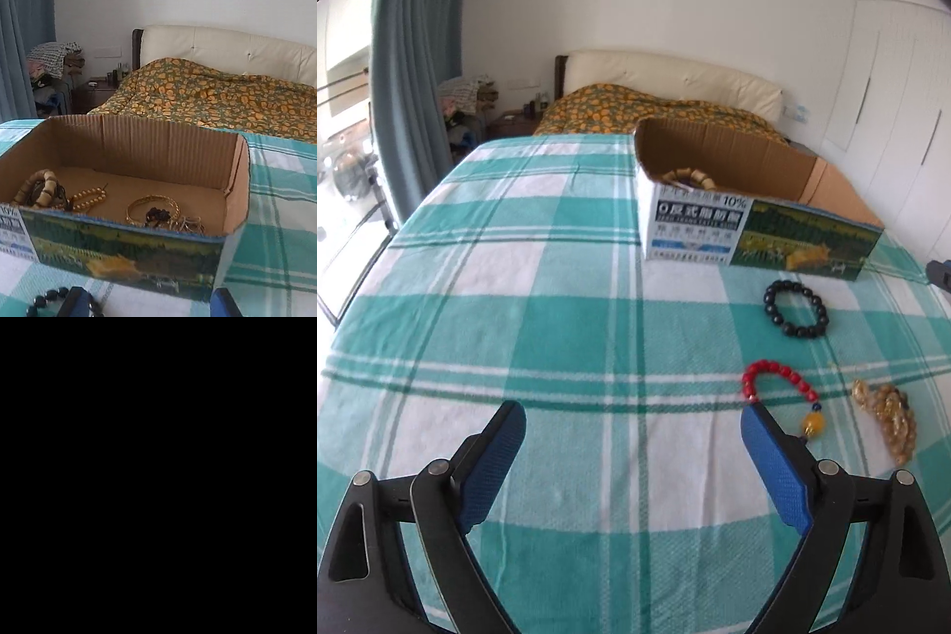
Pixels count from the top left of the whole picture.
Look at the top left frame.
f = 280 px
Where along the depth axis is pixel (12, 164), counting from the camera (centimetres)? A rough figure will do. About 34 cm from the camera.
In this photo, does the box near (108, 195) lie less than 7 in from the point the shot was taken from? no
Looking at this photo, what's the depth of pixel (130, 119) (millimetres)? Around 389 mm.
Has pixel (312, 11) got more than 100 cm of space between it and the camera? yes
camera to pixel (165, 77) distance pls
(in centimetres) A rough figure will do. That's 195 cm.
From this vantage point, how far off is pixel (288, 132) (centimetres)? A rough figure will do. Pixel (288, 132) sits about 146 cm away.
